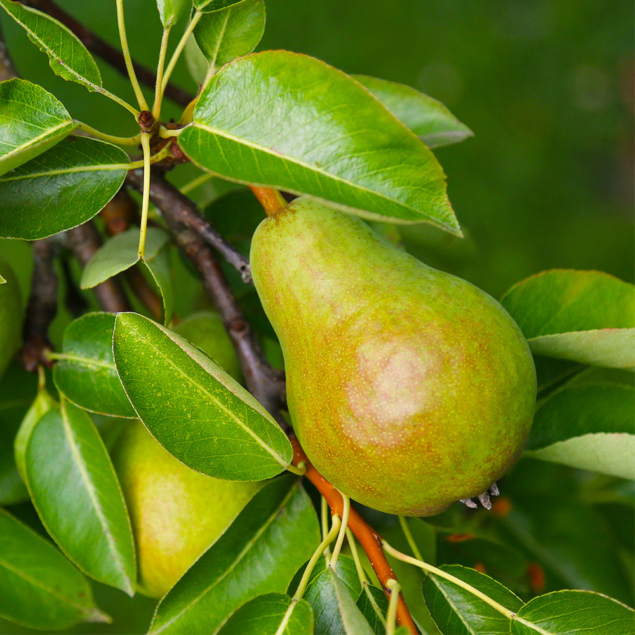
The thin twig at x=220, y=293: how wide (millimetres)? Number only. 6
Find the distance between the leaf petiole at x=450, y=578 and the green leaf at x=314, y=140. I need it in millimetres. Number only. 128
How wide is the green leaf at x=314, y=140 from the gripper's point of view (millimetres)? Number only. 32
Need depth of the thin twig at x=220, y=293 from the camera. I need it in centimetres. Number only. 35.0
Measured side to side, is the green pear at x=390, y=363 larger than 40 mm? Yep
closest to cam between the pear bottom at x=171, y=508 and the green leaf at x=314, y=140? green leaf
